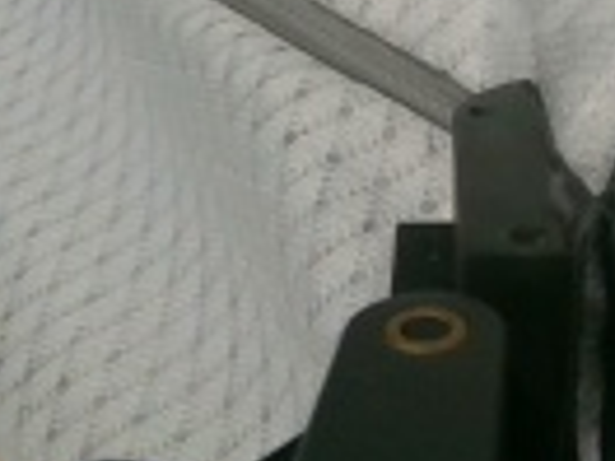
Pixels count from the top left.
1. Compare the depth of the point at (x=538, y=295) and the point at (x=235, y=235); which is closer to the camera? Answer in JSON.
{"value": "point at (x=538, y=295)"}
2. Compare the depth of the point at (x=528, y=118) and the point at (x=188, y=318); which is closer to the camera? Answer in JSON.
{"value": "point at (x=528, y=118)"}
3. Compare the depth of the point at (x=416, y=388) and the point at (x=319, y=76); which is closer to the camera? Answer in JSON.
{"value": "point at (x=416, y=388)"}
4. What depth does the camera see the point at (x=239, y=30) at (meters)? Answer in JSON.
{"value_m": 0.168}
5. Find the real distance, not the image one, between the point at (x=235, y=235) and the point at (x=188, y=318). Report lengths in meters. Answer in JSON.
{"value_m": 0.016}
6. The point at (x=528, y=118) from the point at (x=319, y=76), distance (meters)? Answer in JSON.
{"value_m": 0.058}
